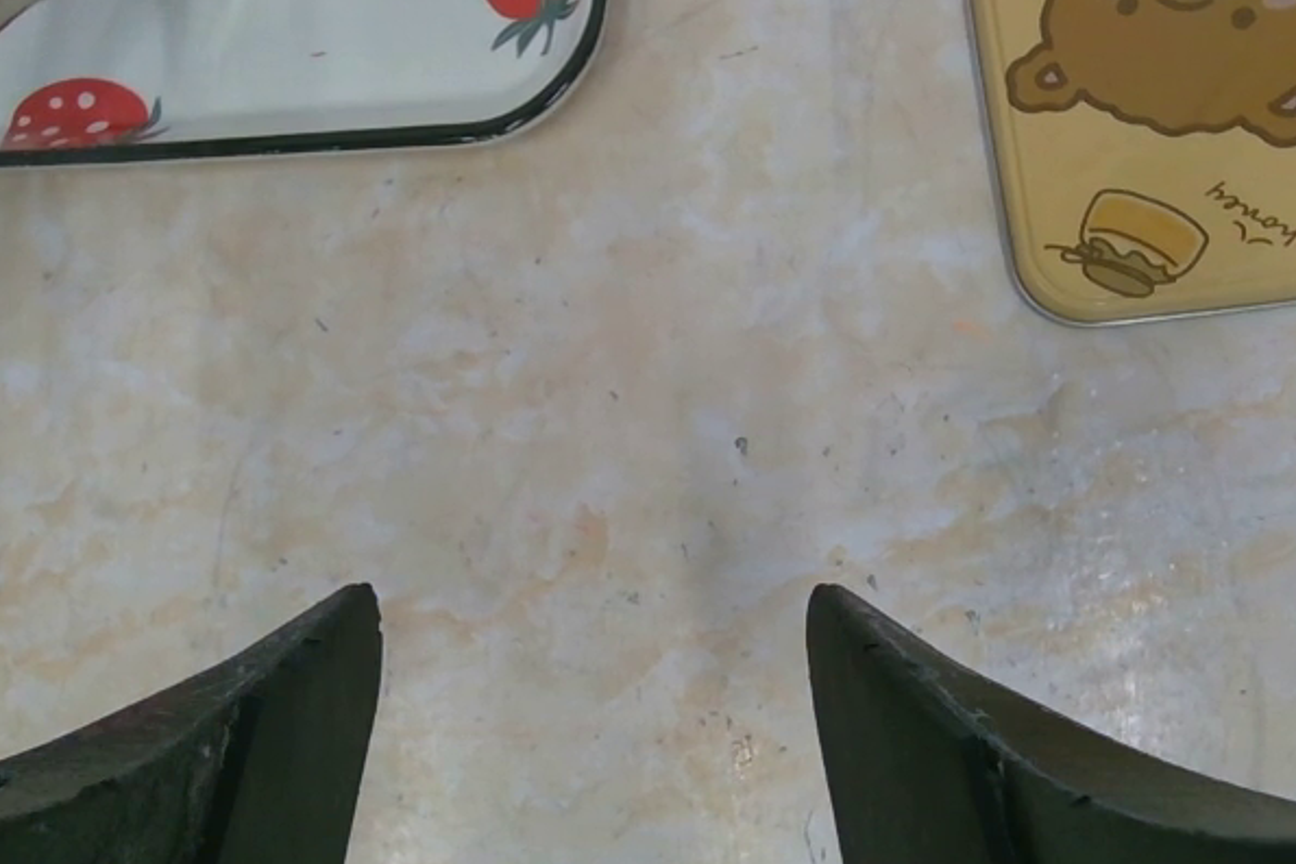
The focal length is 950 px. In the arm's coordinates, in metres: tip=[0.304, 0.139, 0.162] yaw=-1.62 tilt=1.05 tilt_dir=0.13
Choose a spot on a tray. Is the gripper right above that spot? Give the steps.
Tray: pixel (1262, 105)
Where the gripper would land: (739, 617)
Gap right in the image: about 0.147 m
Gap up in the image: about 0.136 m
Image right, in the arm's axes = (cos(yaw), sin(yaw)) = (cos(-1.62), sin(-1.62)) = (-0.049, -0.999)
Image up, in the arm's axes = (-sin(yaw), cos(yaw)) = (0.999, -0.049)
Move = gap right * image right + gap up * image up = 0.147 * (-0.049, -0.999) + 0.136 * (0.999, -0.049) = (0.129, -0.154) m
New position = tip + move = (0.304, 0.139) + (0.129, -0.154) = (0.433, -0.015) m
Distance to move = sqrt(0.129^2 + (-0.154)^2) = 0.201 m
Lined up (within 0.02 m)? 0.201 >= 0.02, so no
